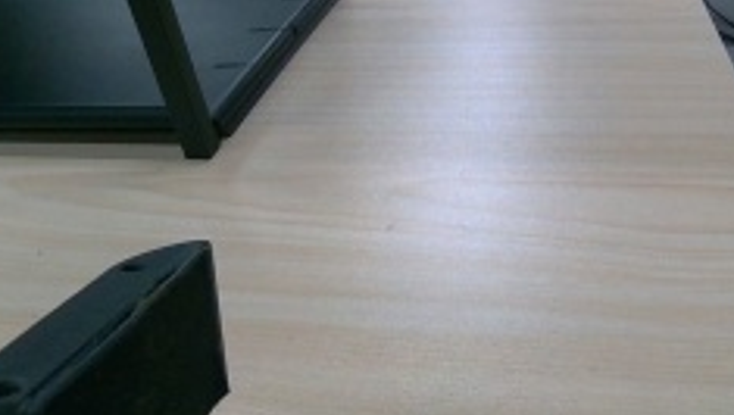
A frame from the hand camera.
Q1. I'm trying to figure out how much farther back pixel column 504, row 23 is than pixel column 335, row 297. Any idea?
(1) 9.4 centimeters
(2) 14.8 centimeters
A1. 2

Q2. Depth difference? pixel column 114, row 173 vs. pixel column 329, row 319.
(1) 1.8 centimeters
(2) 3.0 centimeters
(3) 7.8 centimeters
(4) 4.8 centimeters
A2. 3

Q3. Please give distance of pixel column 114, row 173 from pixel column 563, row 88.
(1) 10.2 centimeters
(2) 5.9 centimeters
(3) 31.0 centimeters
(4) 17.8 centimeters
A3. 4

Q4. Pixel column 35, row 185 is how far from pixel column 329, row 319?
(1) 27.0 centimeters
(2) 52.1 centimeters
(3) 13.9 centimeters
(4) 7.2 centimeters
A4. 3

